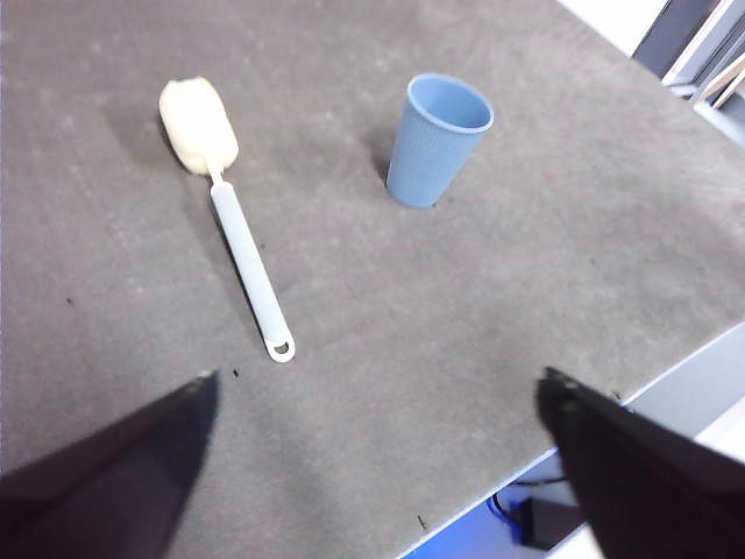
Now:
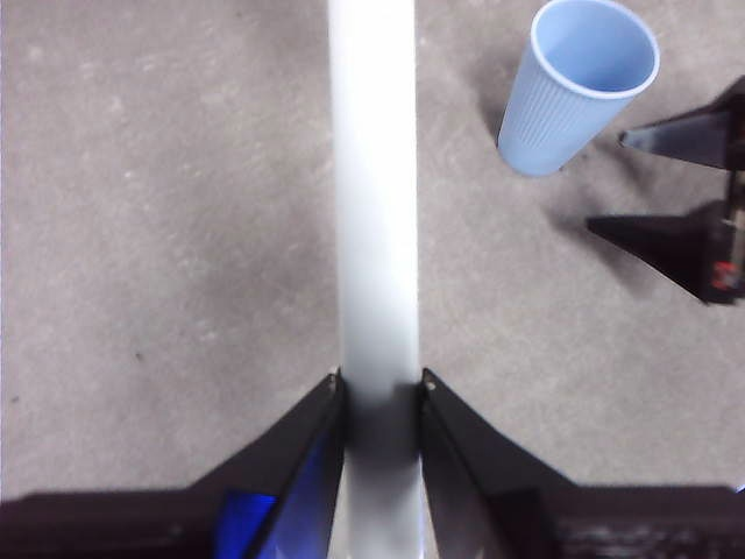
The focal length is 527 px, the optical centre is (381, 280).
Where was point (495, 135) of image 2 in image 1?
[384, 178]
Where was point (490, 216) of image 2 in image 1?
[382, 228]
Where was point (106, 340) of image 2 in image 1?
[40, 286]
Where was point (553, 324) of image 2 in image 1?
[432, 304]
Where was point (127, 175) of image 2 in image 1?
[73, 169]
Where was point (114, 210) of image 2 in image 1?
[58, 192]
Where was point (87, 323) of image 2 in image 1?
[23, 272]
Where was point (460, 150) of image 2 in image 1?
[358, 185]
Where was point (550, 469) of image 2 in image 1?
on the gripper
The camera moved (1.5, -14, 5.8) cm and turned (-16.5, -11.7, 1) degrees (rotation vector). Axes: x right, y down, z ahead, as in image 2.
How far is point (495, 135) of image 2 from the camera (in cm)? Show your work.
In image 1: (384, 178)
Lens distortion: small
Corrected for the turn = (384, 178) rotated by (16.5, 11.7, -1) degrees = (497, 0)
Disparity in y = 0 - 135 = -135 px
Pixels from centre = 0 - 280 = -280 px
Depth = (focal length * move down - pixels from centre * move ahead) / disparity = (527 * (-14) - (-280) * 5.8) / (-135) = (-7378 - (-1624)) / (-135) = -5754 / (-135) = 42.6 cm
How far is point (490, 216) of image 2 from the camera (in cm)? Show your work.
In image 1: (382, 228)
Lens distortion: small
Corrected for the turn = (382, 228) rotated by (16.5, 11.7, -1) degrees = (494, 61)
Disparity in y = 61 - 216 = -155 px
Pixels from centre = 61 - 280 = -219 px
Depth = (focal length * move down - pixels from centre * move ahead) / disparity = (527 * (-14) - (-219) * 5.8) / (-155) = (-7378 - (-1270.2)) / (-155) = -6107.8 / (-155) = 39.4 cm
